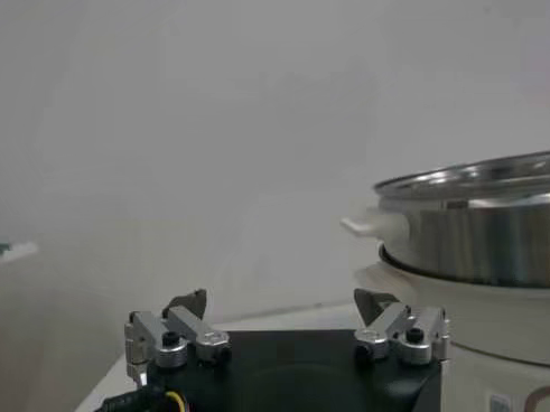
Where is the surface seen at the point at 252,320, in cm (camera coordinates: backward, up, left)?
(-65.7, -20.6, 4.1)

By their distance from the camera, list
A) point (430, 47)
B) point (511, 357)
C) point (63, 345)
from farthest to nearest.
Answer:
point (63, 345) > point (430, 47) > point (511, 357)

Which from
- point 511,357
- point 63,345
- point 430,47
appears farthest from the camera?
point 63,345

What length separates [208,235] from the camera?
0.679 meters

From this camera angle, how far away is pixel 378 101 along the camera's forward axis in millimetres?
645

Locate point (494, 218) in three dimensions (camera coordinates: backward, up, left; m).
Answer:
(-0.254, -0.009, -0.149)

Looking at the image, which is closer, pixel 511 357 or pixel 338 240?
pixel 511 357

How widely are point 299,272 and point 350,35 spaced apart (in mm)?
425

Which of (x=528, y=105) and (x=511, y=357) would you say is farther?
(x=528, y=105)

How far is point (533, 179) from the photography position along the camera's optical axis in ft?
0.787

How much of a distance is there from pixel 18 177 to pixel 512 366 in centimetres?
79.9

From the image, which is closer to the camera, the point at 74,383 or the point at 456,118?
the point at 456,118

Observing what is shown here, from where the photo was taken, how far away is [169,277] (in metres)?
0.689

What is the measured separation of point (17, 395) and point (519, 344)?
890 millimetres

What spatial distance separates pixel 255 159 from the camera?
0.663 metres

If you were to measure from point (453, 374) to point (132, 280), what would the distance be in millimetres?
573

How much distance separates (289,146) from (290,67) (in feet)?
0.445

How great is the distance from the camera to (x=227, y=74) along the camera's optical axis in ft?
2.137

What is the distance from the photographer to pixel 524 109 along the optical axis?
0.639 m

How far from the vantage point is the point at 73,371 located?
71.6cm

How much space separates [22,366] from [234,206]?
0.547 meters

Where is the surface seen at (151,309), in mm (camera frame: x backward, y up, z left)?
(-696, -199, 237)

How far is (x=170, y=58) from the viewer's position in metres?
0.652
